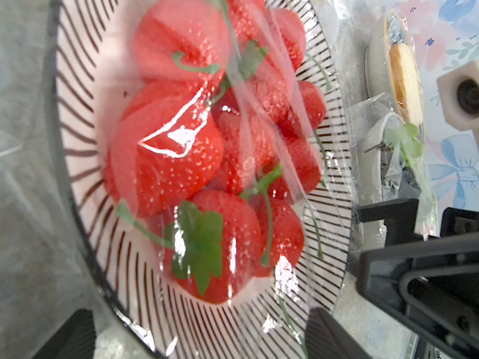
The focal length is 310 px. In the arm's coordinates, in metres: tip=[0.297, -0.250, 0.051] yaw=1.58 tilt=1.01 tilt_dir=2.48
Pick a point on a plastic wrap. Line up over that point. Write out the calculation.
Plastic wrap: at (244, 133)
Spot straight below the gripper: (178, 312)
Offset right in the image ≈ 0.018 m
Offset up in the image ≈ 0.059 m
Image right, in the arm's axes = (cos(yaw), sin(yaw)) = (cos(1.58), sin(1.58)) = (-0.009, 1.000)
Image up, in the arm's axes = (-sin(yaw), cos(yaw)) = (-1.000, -0.009)
Move = offset right * image right + offset up * image up = 0.018 * (-0.009, 1.000) + 0.059 * (-1.000, -0.009) = (-0.059, 0.017) m
Goal = tip + move = (0.297, -0.250) + (-0.059, 0.017) = (0.238, -0.233) m
Distance to move = sqrt((-0.059)^2 + 0.017^2) = 0.061 m
Lined up to begin with (within 0.02 m)? 0.061 >= 0.02, so no
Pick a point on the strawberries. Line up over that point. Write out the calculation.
Strawberries: at (170, 161)
Spot straight below the gripper: (178, 312)
Offset right in the image ≈ -0.014 m
Offset up in the image ≈ 0.045 m
Image right, in the arm's axes = (cos(yaw), sin(yaw)) = (cos(1.58), sin(1.58)) = (-0.009, 1.000)
Image up, in the arm's axes = (-sin(yaw), cos(yaw)) = (-1.000, -0.009)
Move = offset right * image right + offset up * image up = -0.014 * (-0.009, 1.000) + 0.045 * (-1.000, -0.009) = (-0.045, -0.014) m
Goal = tip + move = (0.297, -0.250) + (-0.045, -0.014) = (0.252, -0.264) m
Distance to move = sqrt((-0.045)^2 + (-0.014)^2) = 0.047 m
Lined up to begin with (within 0.02 m)? 0.047 >= 0.02, so no
